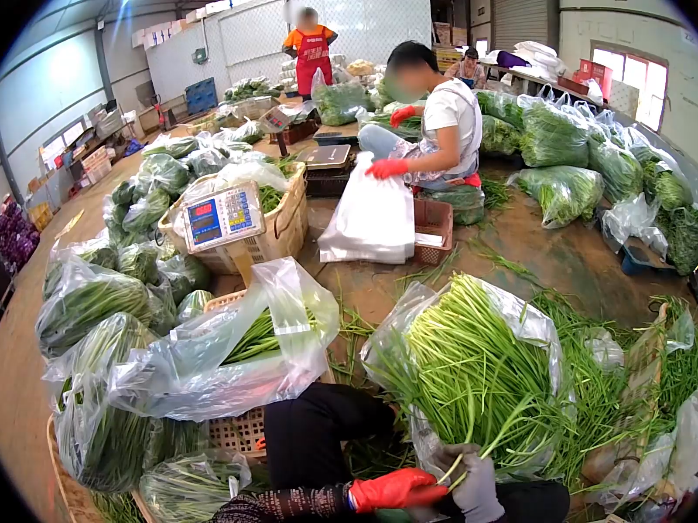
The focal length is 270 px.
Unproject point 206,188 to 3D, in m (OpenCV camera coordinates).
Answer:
(-0.590, -0.306, 0.970)

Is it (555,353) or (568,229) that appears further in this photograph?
(568,229)

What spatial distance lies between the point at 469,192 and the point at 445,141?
31.4 cm

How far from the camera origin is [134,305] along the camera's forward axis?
0.552 metres

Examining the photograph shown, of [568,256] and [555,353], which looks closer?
[555,353]

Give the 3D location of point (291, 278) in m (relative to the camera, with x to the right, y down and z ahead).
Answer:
(-0.081, 0.024, 0.373)

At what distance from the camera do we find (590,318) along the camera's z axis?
75.8 centimetres

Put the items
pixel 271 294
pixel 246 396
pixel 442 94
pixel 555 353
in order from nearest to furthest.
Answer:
pixel 271 294 → pixel 246 396 → pixel 555 353 → pixel 442 94

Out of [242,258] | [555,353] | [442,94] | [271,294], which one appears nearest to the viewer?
[271,294]

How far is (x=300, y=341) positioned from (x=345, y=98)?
2.212m

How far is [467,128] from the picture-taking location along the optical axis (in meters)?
0.930

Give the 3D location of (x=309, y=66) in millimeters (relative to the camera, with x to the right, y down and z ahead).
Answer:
(-376, -1791, 1959)

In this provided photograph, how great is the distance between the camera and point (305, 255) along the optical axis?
119.9 cm

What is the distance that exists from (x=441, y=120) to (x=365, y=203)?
1.547ft

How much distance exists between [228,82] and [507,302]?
658.3 cm

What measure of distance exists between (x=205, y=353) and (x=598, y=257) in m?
1.767

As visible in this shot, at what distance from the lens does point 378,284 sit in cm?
107.4

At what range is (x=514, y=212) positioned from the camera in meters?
1.295

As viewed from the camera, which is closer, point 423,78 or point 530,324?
point 530,324

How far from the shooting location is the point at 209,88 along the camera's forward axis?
4.681 metres

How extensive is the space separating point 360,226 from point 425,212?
13.73 inches

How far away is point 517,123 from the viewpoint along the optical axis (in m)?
1.372

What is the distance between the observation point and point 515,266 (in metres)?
1.051
